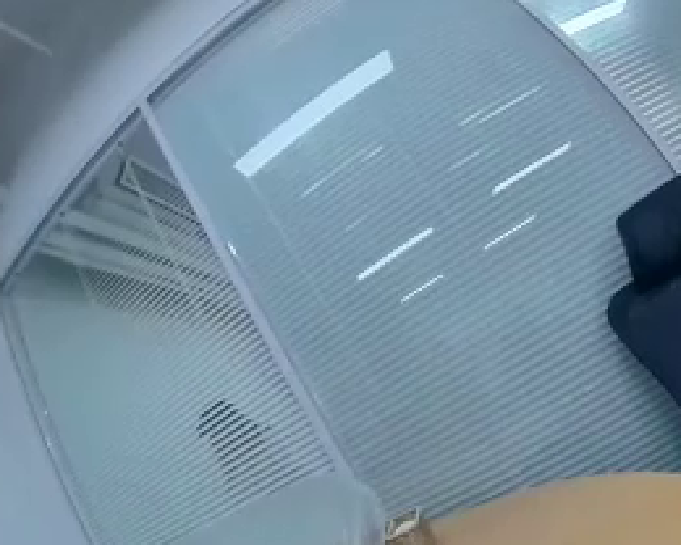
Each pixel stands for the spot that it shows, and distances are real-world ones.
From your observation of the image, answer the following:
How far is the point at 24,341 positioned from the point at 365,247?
1.473 meters

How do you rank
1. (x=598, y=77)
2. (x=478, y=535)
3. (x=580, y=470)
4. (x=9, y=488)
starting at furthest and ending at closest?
(x=9, y=488), (x=598, y=77), (x=580, y=470), (x=478, y=535)

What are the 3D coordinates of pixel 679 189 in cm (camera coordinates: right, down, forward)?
(73.6, -23.0, 75.2)

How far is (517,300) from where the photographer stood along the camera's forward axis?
0.905 m

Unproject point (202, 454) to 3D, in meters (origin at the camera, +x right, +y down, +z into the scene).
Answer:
(-0.418, 0.523, 1.049)

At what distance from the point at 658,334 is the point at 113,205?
65.29 inches

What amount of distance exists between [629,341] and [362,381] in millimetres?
632

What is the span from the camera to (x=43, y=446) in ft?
4.179

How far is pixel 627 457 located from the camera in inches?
29.05

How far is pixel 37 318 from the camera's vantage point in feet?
4.599

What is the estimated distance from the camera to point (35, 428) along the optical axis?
129.8cm

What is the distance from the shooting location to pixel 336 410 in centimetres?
96.6

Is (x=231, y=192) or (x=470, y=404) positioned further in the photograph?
(x=231, y=192)

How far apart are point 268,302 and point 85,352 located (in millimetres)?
773

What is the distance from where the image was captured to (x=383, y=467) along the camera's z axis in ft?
2.946

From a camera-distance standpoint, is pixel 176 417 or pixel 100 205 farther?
pixel 100 205

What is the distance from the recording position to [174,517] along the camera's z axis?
103.6 cm

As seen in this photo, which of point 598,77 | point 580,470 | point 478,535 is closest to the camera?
point 478,535

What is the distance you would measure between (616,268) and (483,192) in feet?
1.209

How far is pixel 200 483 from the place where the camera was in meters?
1.034

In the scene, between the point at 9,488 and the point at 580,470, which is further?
the point at 9,488

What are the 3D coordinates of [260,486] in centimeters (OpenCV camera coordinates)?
(-22.9, 58.4, 97.6)

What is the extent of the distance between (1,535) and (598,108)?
2287 mm
